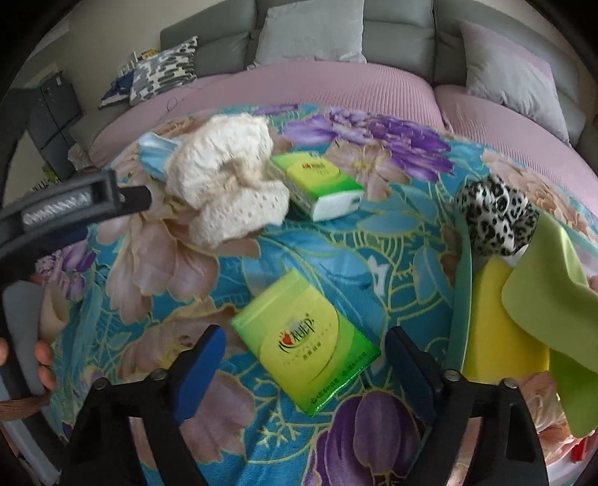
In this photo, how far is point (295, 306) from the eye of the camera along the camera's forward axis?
0.365 feet

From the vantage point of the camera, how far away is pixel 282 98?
1.109 ft

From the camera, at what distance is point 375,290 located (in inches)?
5.28

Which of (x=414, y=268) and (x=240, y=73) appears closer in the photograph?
(x=414, y=268)

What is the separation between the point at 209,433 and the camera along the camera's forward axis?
0.099 m

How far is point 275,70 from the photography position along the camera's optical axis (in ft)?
1.560

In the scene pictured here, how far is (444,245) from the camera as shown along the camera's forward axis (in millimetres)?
144

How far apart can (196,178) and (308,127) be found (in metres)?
0.181

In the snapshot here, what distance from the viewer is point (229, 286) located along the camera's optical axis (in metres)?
0.146

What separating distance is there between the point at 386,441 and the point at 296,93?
0.494 metres

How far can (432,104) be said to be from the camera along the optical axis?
1.161 ft

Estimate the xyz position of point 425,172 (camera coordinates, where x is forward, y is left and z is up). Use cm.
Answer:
(18.5, -11.7, 8.8)

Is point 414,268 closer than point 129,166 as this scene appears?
Yes

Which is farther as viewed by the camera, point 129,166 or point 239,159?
point 129,166

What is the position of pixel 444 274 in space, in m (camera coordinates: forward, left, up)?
(0.133, -0.095, -0.007)

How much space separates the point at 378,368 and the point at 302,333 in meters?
0.049

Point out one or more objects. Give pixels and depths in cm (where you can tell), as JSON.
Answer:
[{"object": "floral blanket", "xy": [336, 239], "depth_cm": 15.6}, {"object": "cream lace cloth", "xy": [228, 180]}]

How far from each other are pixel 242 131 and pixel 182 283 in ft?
0.386
